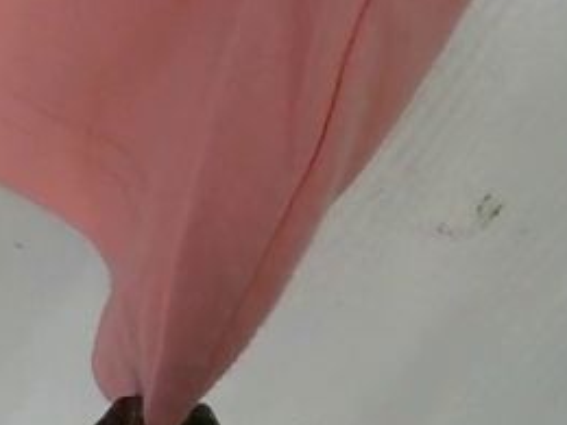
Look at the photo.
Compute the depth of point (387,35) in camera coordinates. 18.9cm
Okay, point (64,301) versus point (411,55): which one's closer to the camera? point (411,55)
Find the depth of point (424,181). 21.7cm
